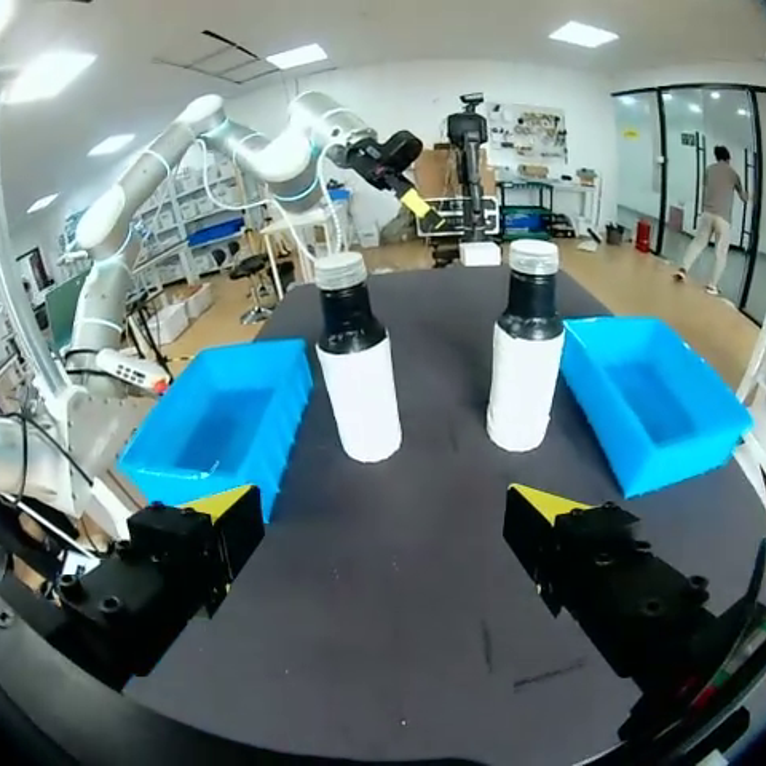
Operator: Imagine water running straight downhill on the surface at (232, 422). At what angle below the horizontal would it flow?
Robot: 1°
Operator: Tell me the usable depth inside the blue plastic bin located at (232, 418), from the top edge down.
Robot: 7.0 centimetres
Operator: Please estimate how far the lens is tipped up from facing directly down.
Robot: 54°
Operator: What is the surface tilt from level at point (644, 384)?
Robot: 2°
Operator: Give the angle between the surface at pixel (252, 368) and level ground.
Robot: 85°
